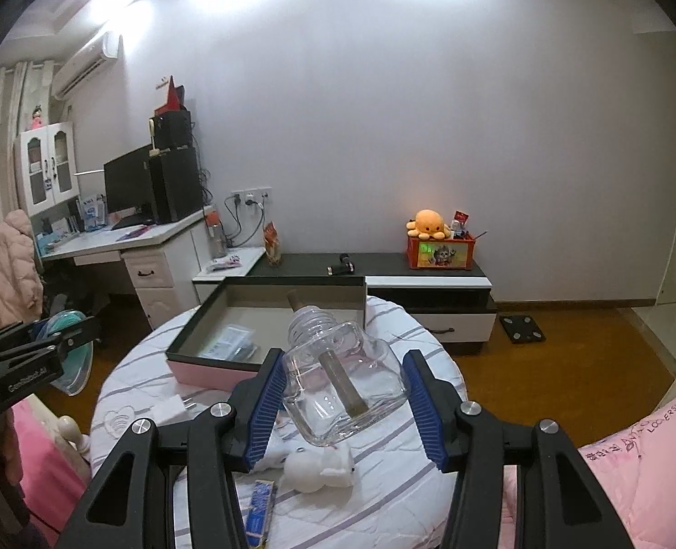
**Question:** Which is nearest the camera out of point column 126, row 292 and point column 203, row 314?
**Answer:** Looks like point column 203, row 314.

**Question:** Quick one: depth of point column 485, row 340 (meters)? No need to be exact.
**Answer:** About 1.3 m from the camera.

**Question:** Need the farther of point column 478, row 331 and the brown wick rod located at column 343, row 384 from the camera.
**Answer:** The more distant is point column 478, row 331.

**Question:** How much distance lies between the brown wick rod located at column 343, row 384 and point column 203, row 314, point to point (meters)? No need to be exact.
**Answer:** Straight line: 0.4 m.

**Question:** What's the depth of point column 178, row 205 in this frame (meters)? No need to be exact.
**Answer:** Looks like 1.2 m.

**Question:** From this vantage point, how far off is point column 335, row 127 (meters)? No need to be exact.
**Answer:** Roughly 1.3 m.

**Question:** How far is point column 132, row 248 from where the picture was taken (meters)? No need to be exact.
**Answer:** Close to 1.1 m.

